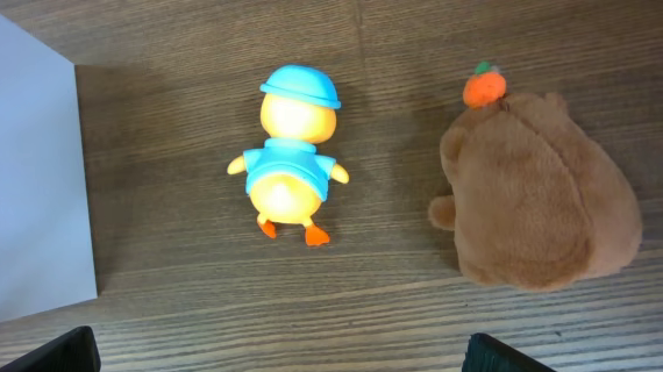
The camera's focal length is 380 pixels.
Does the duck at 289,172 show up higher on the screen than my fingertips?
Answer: Yes.
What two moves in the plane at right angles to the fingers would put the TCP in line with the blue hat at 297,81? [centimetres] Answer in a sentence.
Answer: Pointing the fingers straight at the blue hat at 297,81 calls for a shift of 0.5 cm to the right and 4.5 cm up.
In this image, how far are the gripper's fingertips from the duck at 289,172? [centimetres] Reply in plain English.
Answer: Straight-line range from the fingertips to the duck at 289,172: 14.4 cm.
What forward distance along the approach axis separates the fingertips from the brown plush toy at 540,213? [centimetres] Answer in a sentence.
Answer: For the fingertips to be even with the brown plush toy at 540,213, the arm must advance 9.0 cm.
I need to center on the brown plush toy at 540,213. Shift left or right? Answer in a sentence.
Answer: To line up with the brown plush toy at 540,213, the gripper must shift right.
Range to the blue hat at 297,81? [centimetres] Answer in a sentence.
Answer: The estimated depth of the blue hat at 297,81 from the camera is 23.6 cm.
